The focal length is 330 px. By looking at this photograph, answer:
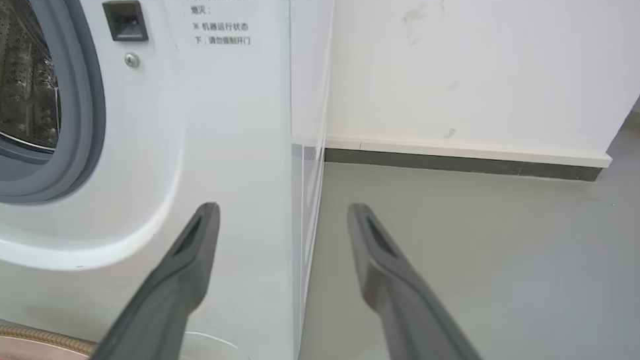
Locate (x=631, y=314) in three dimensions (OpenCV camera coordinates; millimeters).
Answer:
(532, 230, 585)

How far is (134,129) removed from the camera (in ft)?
0.750

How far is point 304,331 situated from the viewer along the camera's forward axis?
53.0 centimetres

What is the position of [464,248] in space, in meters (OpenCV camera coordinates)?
(0.292, 0.139, 0.695)

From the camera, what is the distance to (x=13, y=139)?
0.356 metres

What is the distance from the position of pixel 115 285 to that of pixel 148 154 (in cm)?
18.6

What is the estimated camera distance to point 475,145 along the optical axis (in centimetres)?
85.7

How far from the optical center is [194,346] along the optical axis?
406 mm

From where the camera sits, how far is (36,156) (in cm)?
34.2

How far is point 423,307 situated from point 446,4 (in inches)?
29.83

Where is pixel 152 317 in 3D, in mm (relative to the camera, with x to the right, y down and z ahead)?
(-36, 29, 64)

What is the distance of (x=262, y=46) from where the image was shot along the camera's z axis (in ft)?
0.549

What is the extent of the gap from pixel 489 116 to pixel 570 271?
1.205ft

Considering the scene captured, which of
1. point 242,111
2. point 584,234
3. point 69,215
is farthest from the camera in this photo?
point 584,234

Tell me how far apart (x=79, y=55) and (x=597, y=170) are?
1067 millimetres

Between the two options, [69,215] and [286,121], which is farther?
[69,215]

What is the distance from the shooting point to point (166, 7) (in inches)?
6.23

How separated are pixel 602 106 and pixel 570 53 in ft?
0.515

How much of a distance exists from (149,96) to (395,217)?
2.094 feet

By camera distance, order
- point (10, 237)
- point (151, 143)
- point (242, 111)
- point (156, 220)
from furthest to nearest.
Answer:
point (10, 237)
point (156, 220)
point (151, 143)
point (242, 111)

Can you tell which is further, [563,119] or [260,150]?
[563,119]

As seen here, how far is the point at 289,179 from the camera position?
22.2 cm

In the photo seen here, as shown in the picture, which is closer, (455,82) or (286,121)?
(286,121)
